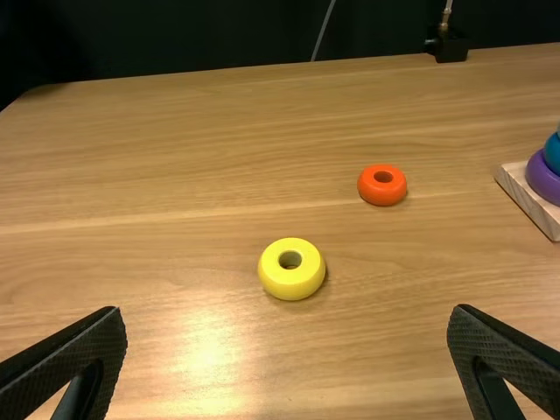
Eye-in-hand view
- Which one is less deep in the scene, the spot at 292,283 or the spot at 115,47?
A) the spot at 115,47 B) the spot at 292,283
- B)
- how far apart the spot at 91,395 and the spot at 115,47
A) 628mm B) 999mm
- A)
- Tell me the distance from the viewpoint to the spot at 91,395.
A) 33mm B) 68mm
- B)
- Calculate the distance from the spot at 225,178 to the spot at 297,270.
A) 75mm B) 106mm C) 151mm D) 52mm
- C)
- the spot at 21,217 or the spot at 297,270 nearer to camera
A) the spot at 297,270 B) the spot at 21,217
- A)
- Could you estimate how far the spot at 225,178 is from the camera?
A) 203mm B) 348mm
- B)
